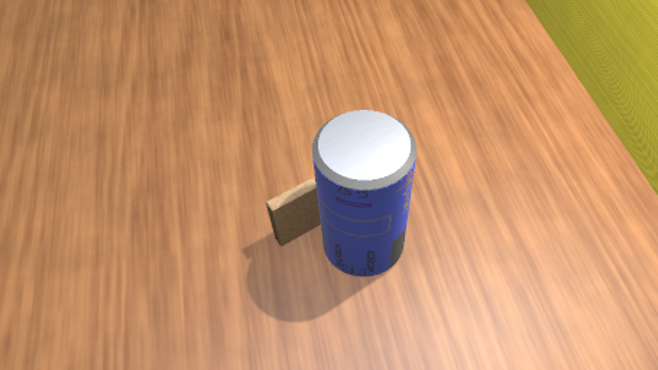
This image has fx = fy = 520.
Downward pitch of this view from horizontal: 53 deg
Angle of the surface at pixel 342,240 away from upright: 0 deg
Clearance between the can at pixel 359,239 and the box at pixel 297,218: 6 millimeters
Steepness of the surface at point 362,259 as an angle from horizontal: 90 deg
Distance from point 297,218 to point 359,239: 72 millimeters
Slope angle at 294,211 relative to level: 90 deg
